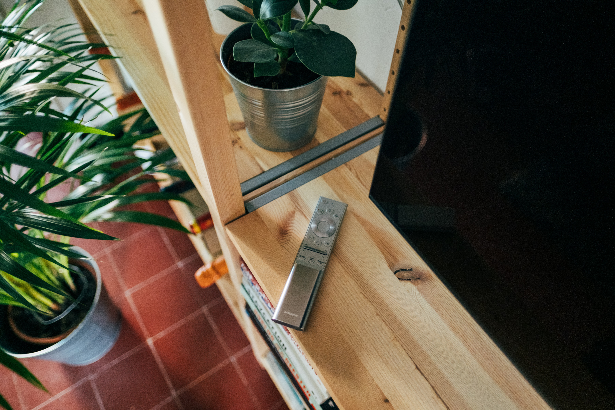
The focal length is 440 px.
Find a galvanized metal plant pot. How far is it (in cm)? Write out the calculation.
Position in the image: (275, 105)
Edge pixels: (222, 43), (306, 142)
Apparent size = √((306 − 222)² + (142 − 43)²) = 130 px
Physical size ≈ 15.7 cm
Depth = focal length × physical size ÷ apparent size = 440 × 15.7 ÷ 130 = 53.1 cm
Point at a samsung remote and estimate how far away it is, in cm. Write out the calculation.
Position in the image: (310, 264)
Edge pixels: (288, 326), (333, 200)
Apparent size = √((333 − 288)² + (326 − 200)²) = 134 px
Physical size ≈ 14.7 cm
Depth = focal length × physical size ÷ apparent size = 440 × 14.7 ÷ 134 = 48.3 cm
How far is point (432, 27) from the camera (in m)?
0.35
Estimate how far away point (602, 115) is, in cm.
28.5
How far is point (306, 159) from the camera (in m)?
0.57
